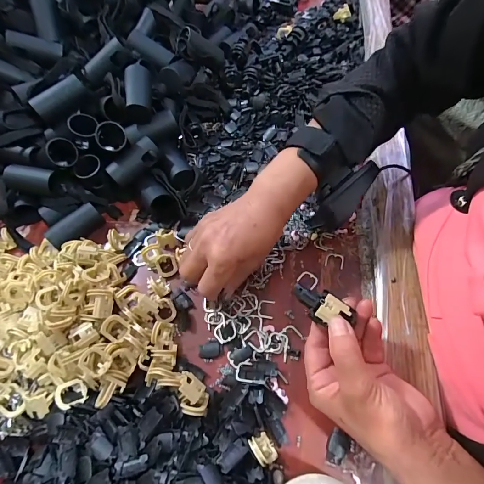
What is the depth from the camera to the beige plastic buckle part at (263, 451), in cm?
24.9
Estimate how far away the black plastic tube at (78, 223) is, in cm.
35.9
